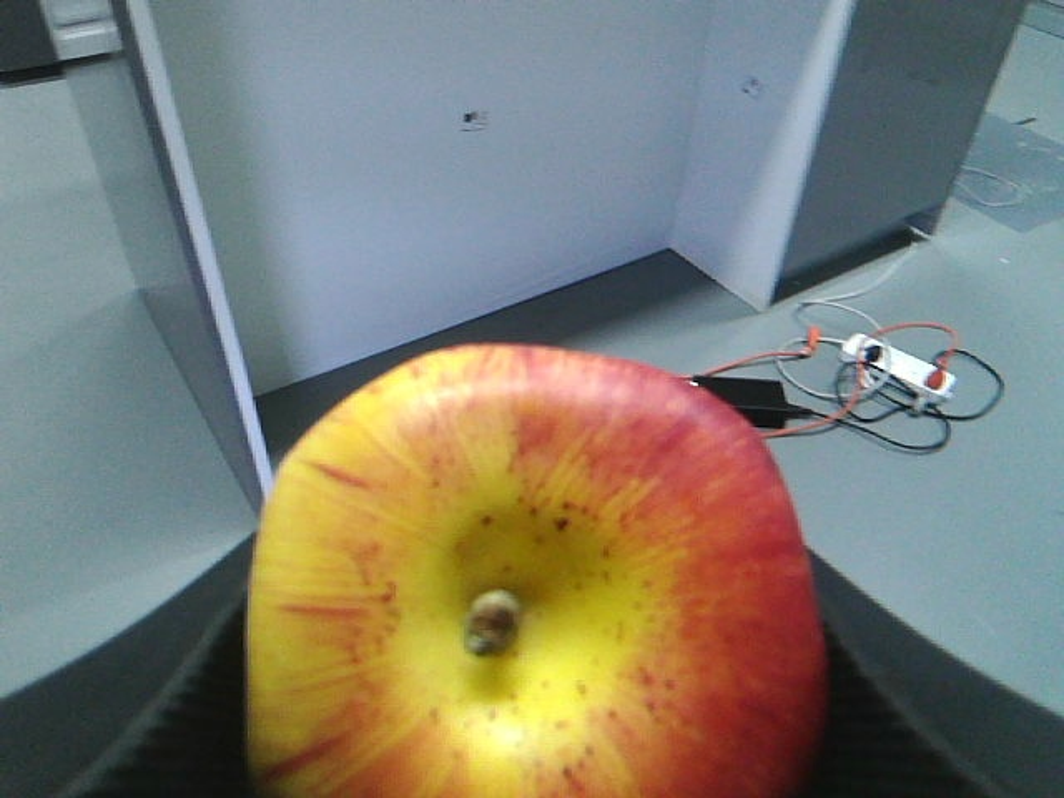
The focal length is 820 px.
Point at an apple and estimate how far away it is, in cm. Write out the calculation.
Pixel: (534, 582)
Opposite edges: (253, 571), (810, 571)
Size in pixels = 810 - 253 = 557 px
Physical size ~ 5.9 cm
Distance = focal length * physical size / size in pixels = 820 * 5.9 / 557 = 8.7 cm
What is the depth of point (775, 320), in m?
1.876
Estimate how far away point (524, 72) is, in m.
1.526
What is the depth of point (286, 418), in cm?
157.3
